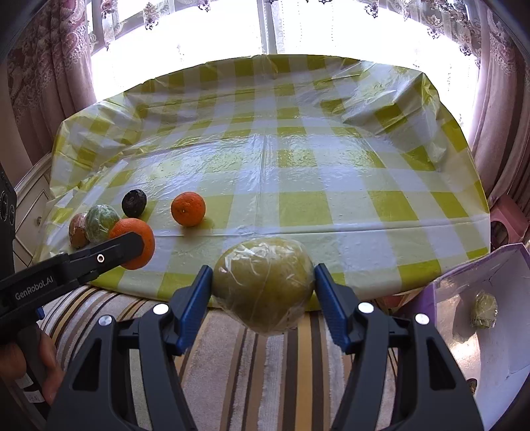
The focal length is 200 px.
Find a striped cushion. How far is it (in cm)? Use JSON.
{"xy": [241, 379], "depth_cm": 10.3}
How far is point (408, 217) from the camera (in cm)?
19.9
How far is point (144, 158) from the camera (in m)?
0.38
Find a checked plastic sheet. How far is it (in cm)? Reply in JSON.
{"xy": [346, 157], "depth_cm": 29.7}
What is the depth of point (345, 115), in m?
0.40
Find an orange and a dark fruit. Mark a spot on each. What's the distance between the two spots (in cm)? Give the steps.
Orange: at (188, 207), depth: about 20.2 cm
Dark fruit: at (135, 201), depth: about 23.5 cm
Gap across the image: about 9.6 cm
Depth gap = 23.5 - 20.2 = 3.3 cm
Straight-line distance = sqrt(gap across the image^2 + depth gap^2) = sqrt(9.6^2 + 3.3^2) = 10.2 cm
